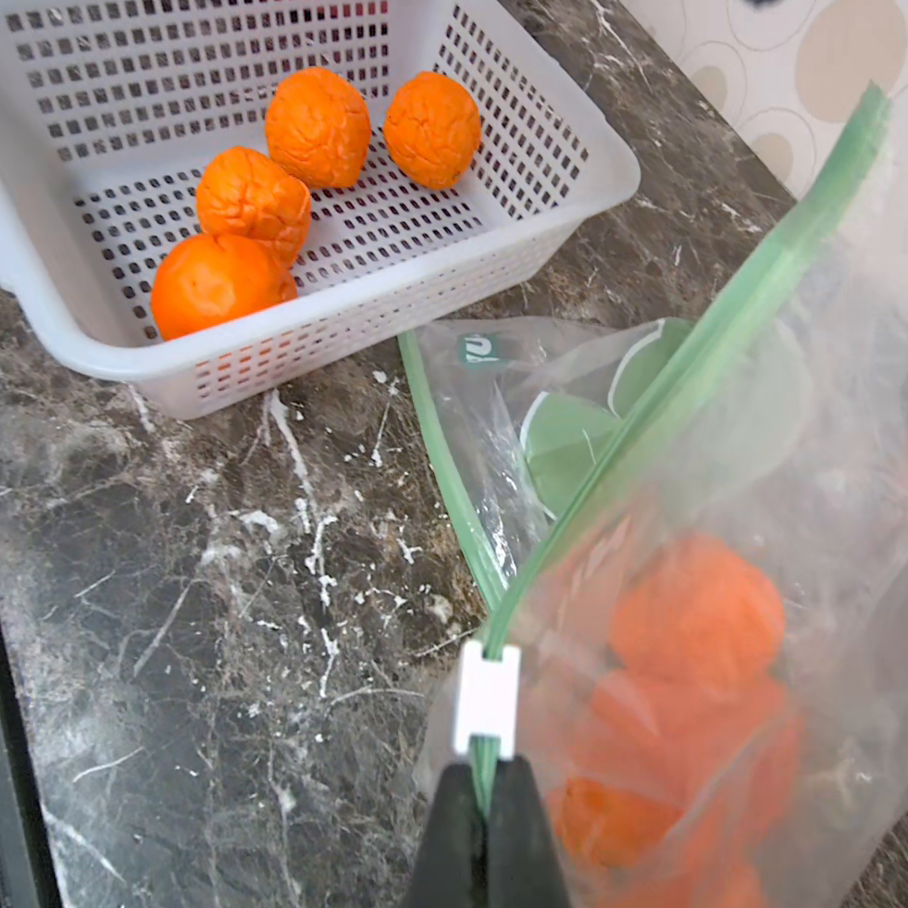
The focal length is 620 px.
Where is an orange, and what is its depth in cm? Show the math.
Pixel: (434, 117)
Opposite edges: (389, 108), (475, 151)
Size in pixels = sqrt((475 - 389)**2 + (151 - 108)**2) = 96 px
Real size ~ 6.7 cm
Distance = focal length * real size / size in pixels = 620 * 6.7 / 96 = 43.3 cm
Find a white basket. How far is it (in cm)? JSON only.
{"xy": [82, 79], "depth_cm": 37.9}
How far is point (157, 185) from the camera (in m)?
0.427
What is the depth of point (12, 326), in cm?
35.6
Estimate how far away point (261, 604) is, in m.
0.318
